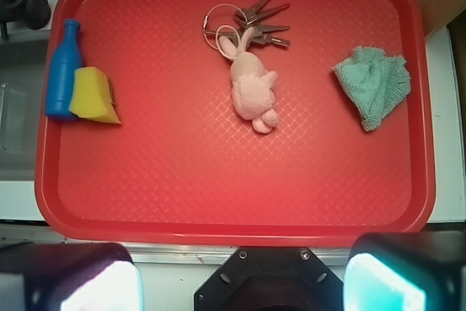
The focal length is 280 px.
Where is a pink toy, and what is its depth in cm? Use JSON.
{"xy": [252, 95], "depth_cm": 27.7}
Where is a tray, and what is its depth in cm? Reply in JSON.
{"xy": [185, 174], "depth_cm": 29.3}
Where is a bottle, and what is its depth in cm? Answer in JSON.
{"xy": [67, 60], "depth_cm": 27.9}
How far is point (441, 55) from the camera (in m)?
0.30
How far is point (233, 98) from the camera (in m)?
0.29
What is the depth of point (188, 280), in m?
0.29
